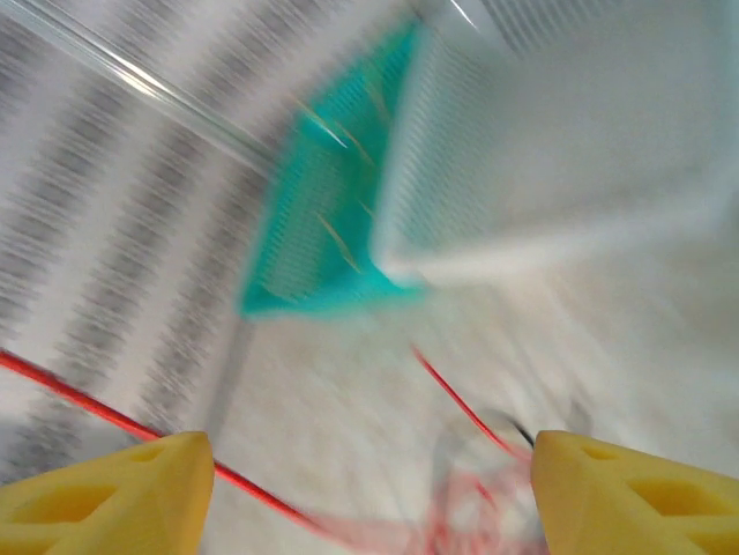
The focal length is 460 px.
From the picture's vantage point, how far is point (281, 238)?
624 mm

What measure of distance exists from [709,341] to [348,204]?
488 millimetres

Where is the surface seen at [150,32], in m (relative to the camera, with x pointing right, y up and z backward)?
(-0.337, 0.383, -0.692)

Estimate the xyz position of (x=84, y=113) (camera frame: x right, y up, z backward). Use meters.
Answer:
(-0.456, 0.269, -0.719)

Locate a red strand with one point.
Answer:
(462, 405)

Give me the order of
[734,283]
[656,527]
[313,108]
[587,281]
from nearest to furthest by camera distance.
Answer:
[656,527]
[734,283]
[587,281]
[313,108]

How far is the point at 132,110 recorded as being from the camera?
2.520 ft

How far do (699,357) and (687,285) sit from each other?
0.050m

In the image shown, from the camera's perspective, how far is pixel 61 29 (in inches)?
27.28

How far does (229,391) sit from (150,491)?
2.378 feet

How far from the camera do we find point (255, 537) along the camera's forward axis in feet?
1.754

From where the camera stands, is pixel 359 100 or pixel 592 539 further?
pixel 359 100

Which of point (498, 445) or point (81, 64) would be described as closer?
point (498, 445)

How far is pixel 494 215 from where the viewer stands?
1.457ft

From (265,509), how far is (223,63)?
0.653m

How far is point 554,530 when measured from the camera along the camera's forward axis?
8.4 centimetres

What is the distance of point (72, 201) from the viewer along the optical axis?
694 millimetres

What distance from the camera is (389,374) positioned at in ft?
1.565
